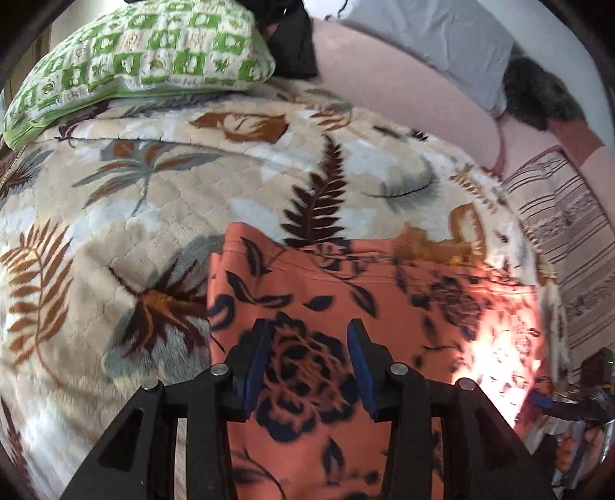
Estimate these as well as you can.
1. Camera-to-point (464, 365) range?
16.4 cm
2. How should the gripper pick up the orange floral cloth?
Pinch a fold or edge of the cloth between the fingers and lift gently, without catching the blanket beneath it.
3. Judge whether the spot at (384, 84) lies more than 16 cm away from the camera.
yes
4. How far away from the viewer does the cream leaf-patterned blanket at (153, 192) sit?
18.1 cm
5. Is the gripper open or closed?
The gripper is open, with a gap between its two fingers.
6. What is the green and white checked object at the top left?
A pillow
7. Distance between the spot at (384, 84) and the cream leaf-patterned blanket at (153, 192) please
47.3 cm
